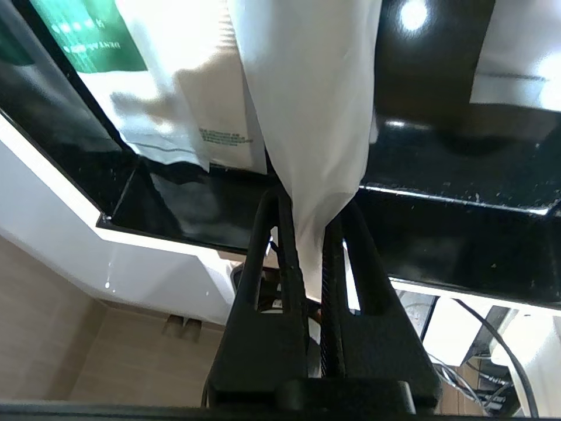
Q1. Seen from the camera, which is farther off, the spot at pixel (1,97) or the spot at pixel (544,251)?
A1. spot at pixel (544,251)

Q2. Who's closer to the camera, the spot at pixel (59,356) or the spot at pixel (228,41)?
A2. spot at pixel (228,41)

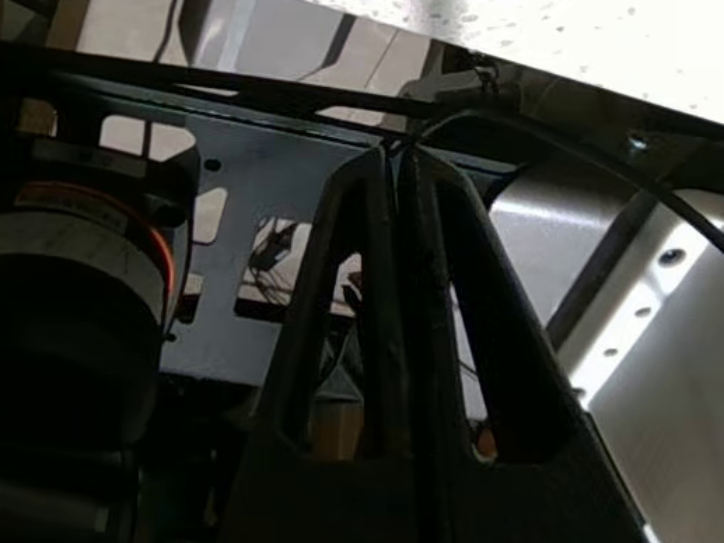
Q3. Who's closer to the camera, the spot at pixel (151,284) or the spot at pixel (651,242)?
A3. spot at pixel (151,284)

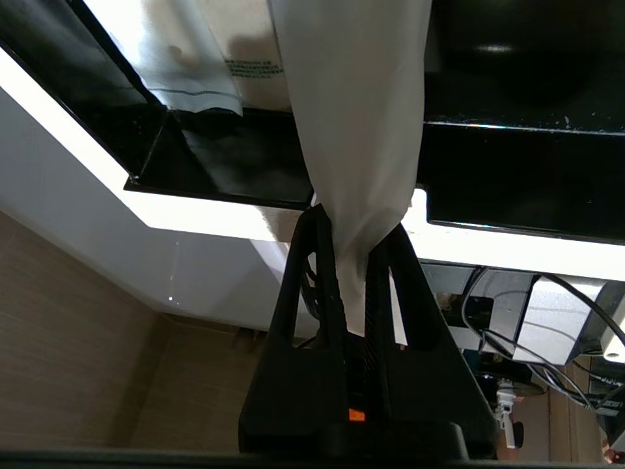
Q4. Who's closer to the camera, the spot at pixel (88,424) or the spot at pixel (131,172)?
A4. spot at pixel (131,172)

